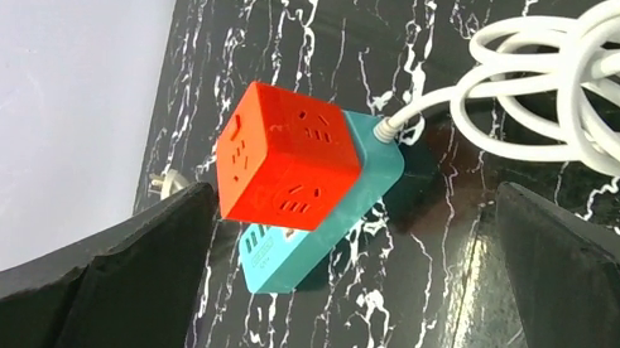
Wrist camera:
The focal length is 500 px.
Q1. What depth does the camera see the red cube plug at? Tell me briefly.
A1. Looking through the camera, the red cube plug is about 25.2 cm away.

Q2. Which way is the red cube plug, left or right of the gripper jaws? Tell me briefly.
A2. Horizontally, the red cube plug is offset from the gripper to the left.

